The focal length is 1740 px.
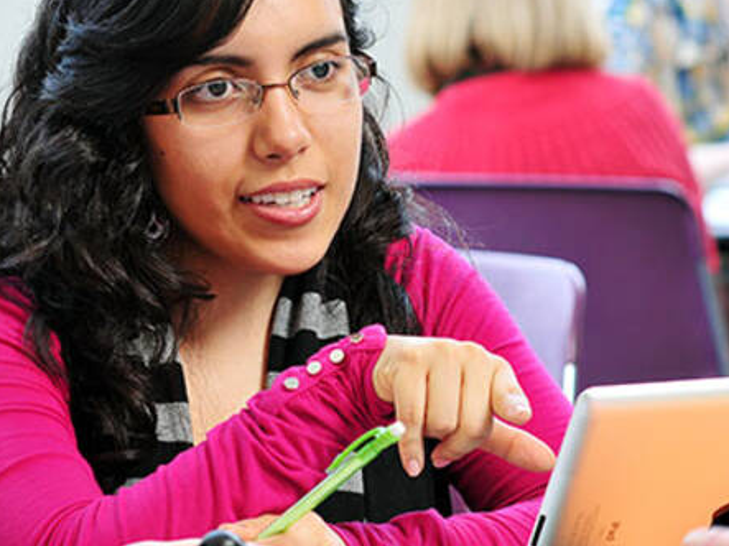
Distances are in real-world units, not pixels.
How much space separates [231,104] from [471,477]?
1.30 ft

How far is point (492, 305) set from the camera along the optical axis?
5.35 ft

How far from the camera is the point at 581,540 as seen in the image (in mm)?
1149

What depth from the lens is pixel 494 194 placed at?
2.60 metres

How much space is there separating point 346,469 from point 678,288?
5.43ft

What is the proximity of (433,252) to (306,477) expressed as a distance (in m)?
0.41

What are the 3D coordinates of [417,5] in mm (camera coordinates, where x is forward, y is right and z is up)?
(3070, 93, 473)

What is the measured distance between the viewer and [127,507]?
1338 mm

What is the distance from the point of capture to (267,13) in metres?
1.46

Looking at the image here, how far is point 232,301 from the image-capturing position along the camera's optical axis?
1599 millimetres

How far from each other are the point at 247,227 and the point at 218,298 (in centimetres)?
11

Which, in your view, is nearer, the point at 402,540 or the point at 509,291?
the point at 402,540

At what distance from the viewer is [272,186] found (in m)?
1.49

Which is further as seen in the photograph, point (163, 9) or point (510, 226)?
point (510, 226)

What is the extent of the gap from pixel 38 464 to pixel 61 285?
19cm

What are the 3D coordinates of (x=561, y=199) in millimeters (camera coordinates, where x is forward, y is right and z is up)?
(2608, 298, 111)

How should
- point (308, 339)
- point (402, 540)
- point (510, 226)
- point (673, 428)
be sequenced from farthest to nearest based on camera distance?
point (510, 226) → point (308, 339) → point (402, 540) → point (673, 428)

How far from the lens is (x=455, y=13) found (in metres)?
3.01

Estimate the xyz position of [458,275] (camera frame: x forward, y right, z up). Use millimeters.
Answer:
(1656, 89, -2)

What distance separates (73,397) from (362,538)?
0.33 m

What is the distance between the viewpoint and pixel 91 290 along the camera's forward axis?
1.50 metres

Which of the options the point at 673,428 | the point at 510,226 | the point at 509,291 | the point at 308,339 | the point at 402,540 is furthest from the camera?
the point at 510,226

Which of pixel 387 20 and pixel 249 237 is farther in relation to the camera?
pixel 387 20
